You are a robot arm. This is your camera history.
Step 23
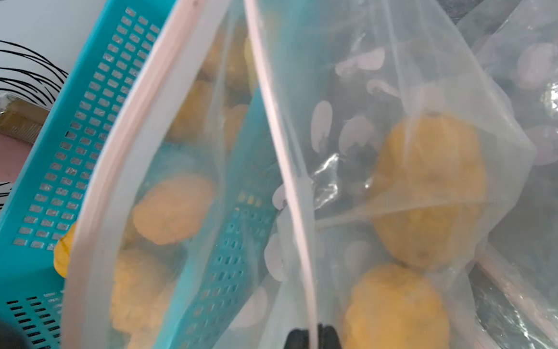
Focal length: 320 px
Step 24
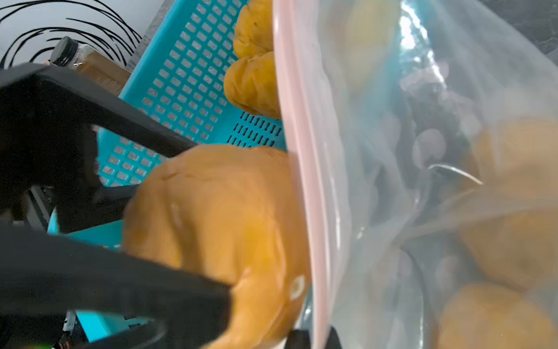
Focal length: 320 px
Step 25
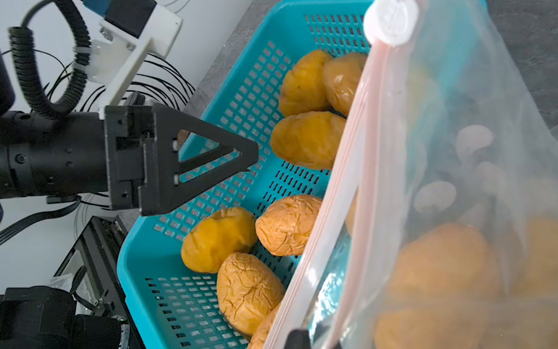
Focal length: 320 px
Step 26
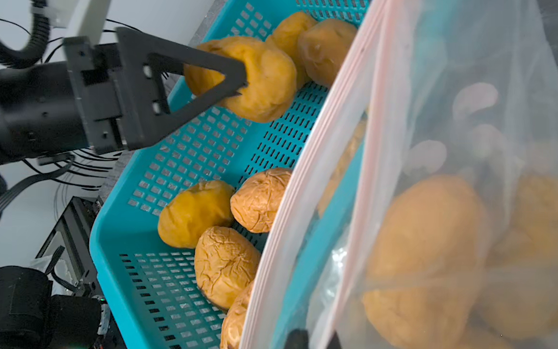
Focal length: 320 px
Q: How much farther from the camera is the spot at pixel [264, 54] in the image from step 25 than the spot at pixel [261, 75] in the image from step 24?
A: 11.2 centimeters
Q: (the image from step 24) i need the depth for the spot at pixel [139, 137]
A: approx. 14.4 centimeters
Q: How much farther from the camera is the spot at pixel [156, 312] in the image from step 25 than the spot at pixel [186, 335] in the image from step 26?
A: 4.5 centimeters
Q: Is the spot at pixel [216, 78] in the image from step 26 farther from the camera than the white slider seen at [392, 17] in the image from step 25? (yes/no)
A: yes
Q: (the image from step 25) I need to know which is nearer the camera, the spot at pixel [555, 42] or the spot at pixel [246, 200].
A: the spot at pixel [555, 42]
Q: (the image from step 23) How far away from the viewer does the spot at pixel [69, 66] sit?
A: approx. 66.7 centimeters
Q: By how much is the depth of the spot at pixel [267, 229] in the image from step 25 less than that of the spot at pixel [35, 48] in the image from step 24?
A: 25.5 centimeters
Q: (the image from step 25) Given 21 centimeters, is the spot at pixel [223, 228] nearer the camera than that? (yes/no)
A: no
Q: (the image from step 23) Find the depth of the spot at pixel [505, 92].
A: approx. 21.0 centimeters
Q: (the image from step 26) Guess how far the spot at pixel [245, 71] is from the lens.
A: approx. 23.9 centimeters
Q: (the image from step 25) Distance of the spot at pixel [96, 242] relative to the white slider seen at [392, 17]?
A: approx. 70.3 centimeters
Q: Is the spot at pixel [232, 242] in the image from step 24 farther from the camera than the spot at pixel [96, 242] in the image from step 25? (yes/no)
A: no
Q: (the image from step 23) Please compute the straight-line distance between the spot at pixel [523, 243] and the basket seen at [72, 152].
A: approx. 41.5 centimeters
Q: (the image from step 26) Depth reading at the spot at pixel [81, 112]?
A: approx. 19.9 centimeters
